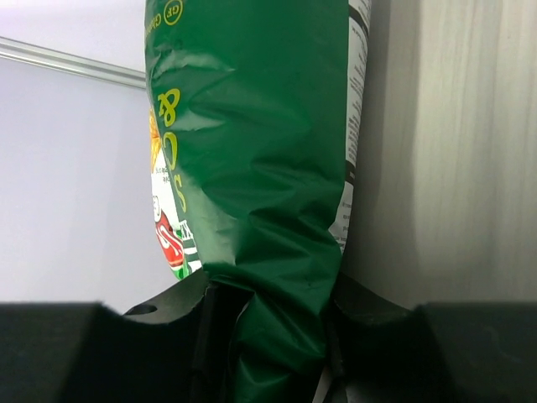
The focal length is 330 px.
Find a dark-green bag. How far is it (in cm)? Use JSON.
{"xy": [252, 168], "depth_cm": 8.8}
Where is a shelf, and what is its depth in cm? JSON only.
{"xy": [452, 168], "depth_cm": 8.8}
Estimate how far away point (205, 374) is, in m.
0.073
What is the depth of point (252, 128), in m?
0.090
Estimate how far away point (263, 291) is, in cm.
8.4
